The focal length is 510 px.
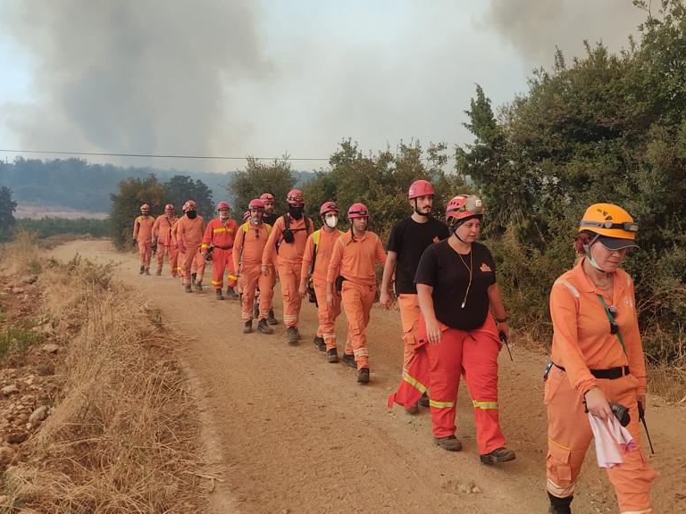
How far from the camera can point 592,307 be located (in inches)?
107

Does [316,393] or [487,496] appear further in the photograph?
[316,393]

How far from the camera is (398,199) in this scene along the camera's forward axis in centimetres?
1254

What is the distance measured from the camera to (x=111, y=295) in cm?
993

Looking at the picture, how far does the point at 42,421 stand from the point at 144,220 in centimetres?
1372

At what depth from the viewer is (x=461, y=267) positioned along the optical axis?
4.10m

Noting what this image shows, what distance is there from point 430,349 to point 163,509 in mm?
2274

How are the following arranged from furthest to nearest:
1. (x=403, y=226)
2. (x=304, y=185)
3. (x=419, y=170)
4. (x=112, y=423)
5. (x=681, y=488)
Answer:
(x=304, y=185) > (x=419, y=170) > (x=403, y=226) > (x=112, y=423) > (x=681, y=488)

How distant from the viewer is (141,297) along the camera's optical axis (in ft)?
36.1

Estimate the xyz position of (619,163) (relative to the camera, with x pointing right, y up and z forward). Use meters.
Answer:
(4.02, 1.36, 7.08)

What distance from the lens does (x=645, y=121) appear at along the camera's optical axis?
6788 mm

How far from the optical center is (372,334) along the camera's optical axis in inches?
339

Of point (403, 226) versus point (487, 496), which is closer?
point (487, 496)

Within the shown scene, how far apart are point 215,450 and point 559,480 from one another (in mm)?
2861

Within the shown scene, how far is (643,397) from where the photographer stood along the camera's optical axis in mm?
2852

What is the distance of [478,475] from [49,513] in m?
2.93

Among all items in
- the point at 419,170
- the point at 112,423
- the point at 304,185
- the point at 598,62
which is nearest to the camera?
the point at 112,423

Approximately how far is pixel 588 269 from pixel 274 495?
2.69m

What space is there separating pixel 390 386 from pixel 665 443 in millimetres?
2890

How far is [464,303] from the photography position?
4.07m

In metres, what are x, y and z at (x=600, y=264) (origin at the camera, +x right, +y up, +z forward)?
(1.42, -0.04, 2.69)

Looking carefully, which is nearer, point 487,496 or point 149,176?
point 487,496

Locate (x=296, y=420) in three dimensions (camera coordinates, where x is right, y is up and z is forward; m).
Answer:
(-0.46, -1.63, 5.10)
